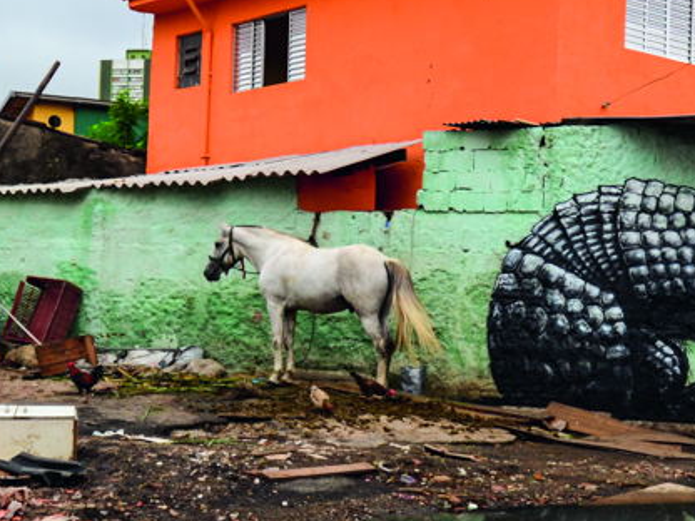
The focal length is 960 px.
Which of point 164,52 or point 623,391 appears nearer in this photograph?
point 623,391

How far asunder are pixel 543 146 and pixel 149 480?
6.26 m

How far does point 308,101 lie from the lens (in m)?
15.2

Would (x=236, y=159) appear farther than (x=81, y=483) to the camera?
Yes

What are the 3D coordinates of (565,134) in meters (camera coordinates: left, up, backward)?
(-2.41, 1.38, -10.60)

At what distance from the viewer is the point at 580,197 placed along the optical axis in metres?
10.5

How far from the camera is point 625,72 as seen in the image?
12.6 metres

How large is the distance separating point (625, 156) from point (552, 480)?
14.9 feet

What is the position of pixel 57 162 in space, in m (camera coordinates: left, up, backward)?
(5.99, 2.00, -20.83)

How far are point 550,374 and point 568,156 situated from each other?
2.42m

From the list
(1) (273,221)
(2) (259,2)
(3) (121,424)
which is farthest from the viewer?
(2) (259,2)

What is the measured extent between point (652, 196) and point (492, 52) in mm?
3446

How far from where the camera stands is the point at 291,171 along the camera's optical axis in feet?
39.7

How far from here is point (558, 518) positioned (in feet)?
19.8

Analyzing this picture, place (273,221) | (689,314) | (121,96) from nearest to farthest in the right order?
(689,314) < (273,221) < (121,96)

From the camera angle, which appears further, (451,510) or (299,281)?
(299,281)

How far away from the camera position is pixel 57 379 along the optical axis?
11312mm

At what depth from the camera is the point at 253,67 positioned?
643 inches

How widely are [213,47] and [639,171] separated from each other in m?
8.77

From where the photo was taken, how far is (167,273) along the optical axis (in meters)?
13.8

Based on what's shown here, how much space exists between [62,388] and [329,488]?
5.12 metres

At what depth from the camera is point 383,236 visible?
39.0 feet

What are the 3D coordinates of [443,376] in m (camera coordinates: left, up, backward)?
(-1.13, -1.35, -11.10)
